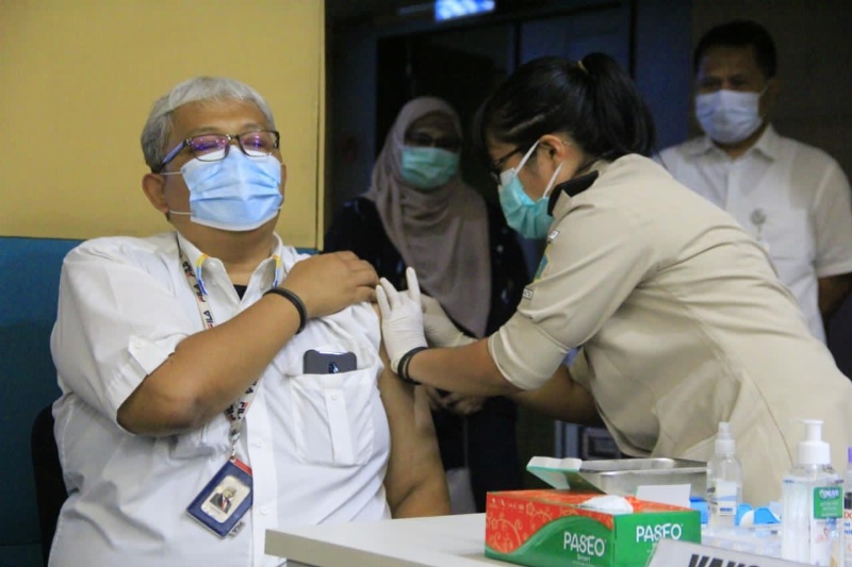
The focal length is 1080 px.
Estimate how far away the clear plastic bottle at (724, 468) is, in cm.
144.5
